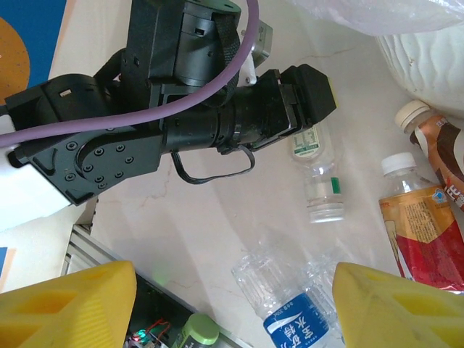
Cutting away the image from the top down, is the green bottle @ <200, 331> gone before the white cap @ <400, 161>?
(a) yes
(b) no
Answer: b
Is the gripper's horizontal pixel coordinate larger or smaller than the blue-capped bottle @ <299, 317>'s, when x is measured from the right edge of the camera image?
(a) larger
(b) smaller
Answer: a
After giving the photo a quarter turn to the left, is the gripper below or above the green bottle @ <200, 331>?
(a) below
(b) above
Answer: b
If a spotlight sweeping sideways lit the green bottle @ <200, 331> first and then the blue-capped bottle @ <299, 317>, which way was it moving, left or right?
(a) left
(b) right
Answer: b
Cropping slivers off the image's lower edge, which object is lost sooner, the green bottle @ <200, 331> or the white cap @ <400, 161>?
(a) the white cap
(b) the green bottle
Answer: b
